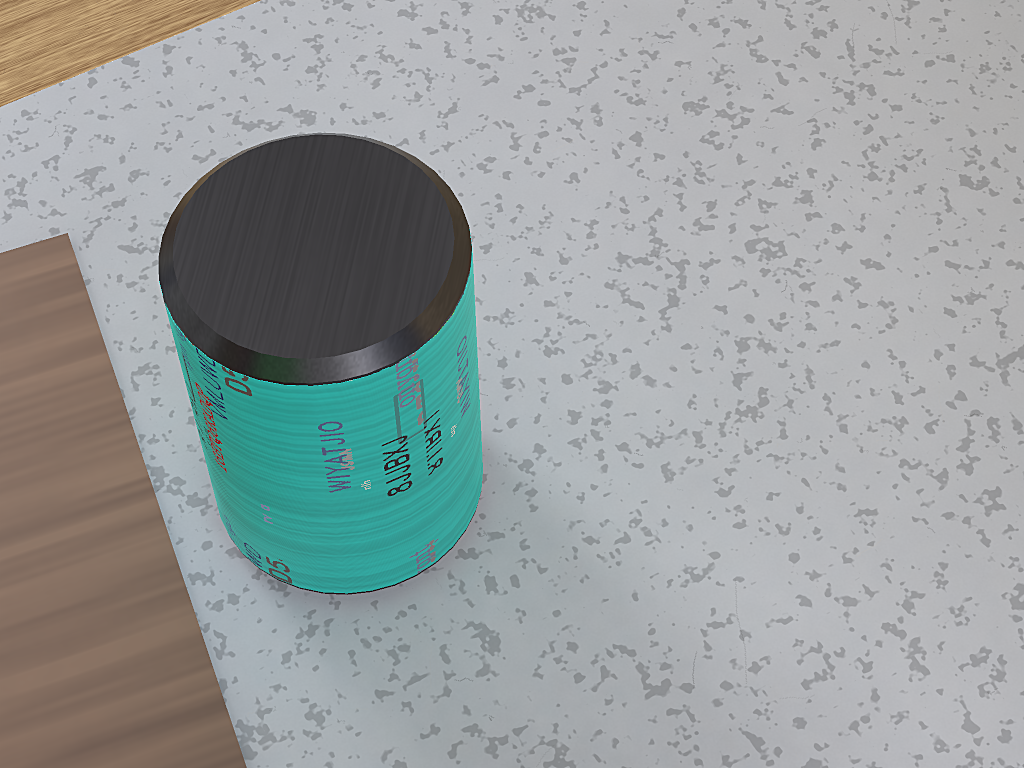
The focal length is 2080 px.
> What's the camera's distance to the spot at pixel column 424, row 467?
51.7 cm
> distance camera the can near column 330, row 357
46.8 cm
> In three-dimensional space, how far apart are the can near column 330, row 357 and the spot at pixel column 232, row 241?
4.1 cm
